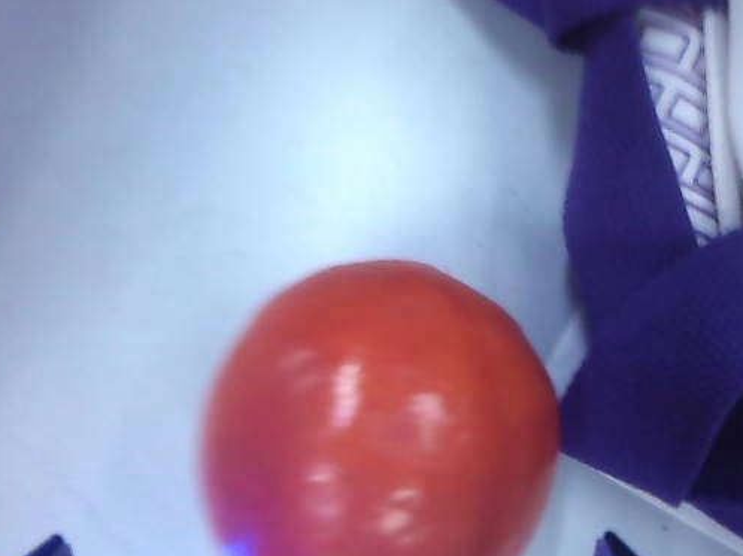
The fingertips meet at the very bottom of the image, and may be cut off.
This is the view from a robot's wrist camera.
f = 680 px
Counting only the direction the gripper points, the glossy orange at column 381, row 431 is ahead of the jaw tips by 27 millimetres.
Laterally, the glossy orange at column 381, row 431 lies away from the gripper tips by 5 millimetres right.
